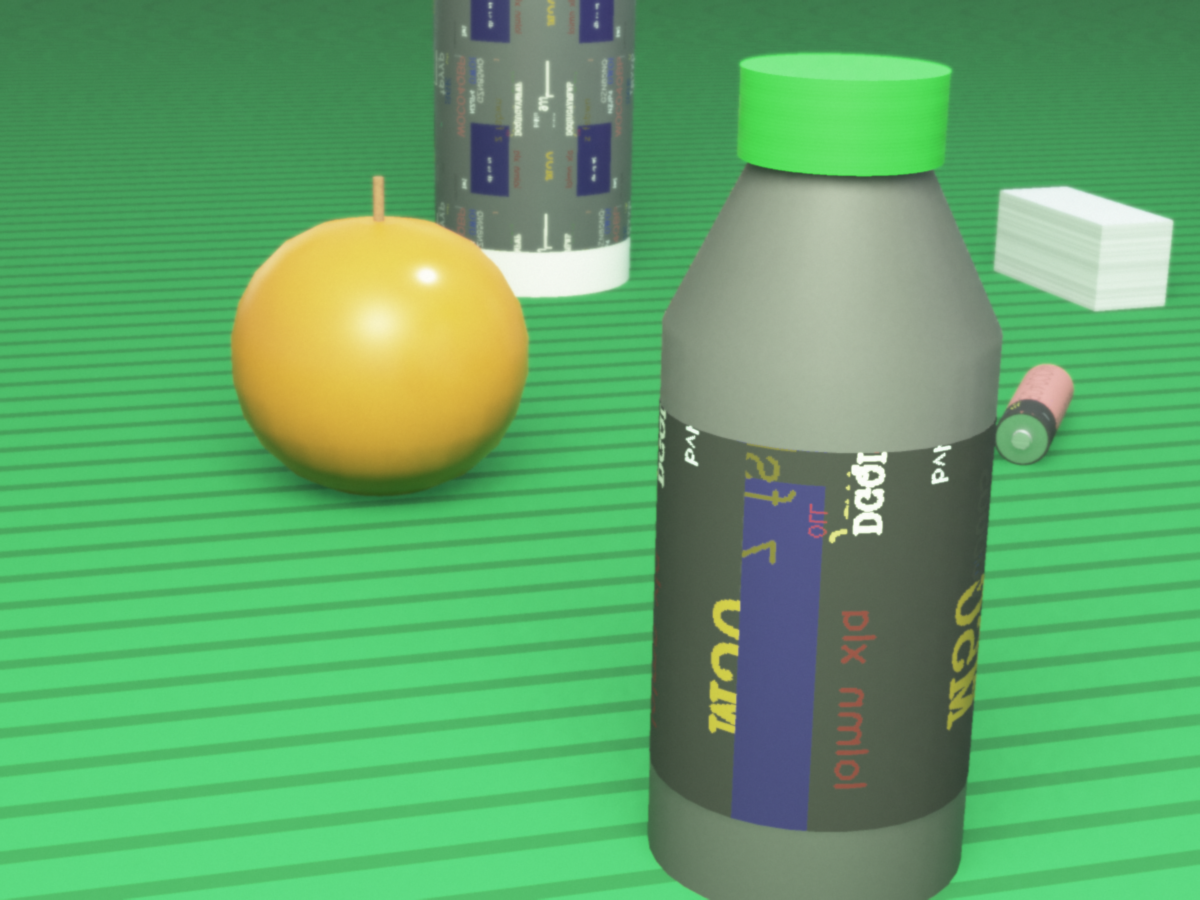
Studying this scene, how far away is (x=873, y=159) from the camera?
0.939 feet

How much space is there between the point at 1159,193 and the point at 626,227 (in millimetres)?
305

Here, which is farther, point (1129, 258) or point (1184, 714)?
point (1129, 258)

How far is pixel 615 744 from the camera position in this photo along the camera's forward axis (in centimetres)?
36.7

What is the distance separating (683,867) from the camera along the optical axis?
0.32m

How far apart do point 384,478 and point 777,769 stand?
19.0 cm

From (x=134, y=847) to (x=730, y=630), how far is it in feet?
0.34

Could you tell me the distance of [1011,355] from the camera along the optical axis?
24.87 inches

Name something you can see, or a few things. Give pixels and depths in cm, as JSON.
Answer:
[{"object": "block", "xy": [1083, 248], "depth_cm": 69.2}]

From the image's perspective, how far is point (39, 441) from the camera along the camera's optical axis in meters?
0.53

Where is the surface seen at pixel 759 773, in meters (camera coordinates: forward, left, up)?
(0.305, -0.023, -0.048)

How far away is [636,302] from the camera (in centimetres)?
68.9

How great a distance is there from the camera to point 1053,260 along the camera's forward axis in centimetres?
71.0

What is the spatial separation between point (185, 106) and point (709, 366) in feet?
2.79

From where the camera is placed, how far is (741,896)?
31.2 centimetres

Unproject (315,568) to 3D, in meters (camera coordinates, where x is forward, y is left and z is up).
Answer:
(0.447, 0.061, -0.026)

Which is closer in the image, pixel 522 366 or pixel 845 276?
pixel 845 276

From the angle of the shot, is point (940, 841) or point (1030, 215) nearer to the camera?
point (940, 841)
